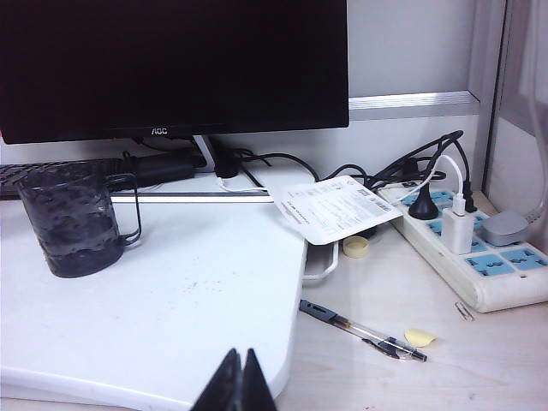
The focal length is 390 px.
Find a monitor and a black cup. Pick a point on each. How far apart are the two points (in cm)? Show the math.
Monitor: pixel (98, 68), depth ~ 54.1 cm
Black cup: pixel (65, 197), depth ~ 36.3 cm
Difference in the image plane ~ 18.8 cm
Depth difference = 54.1 - 36.3 = 17.8 cm
Total distance = sqrt(difference in the image plane**2 + depth difference**2) = sqrt(18.8**2 + 17.8**2) = 25.9 cm
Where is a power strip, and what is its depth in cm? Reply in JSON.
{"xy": [493, 277], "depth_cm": 37.5}
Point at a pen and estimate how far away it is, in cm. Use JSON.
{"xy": [387, 344], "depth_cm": 34.8}
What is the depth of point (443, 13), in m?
0.569
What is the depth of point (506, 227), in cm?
42.1
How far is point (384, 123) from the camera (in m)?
0.622
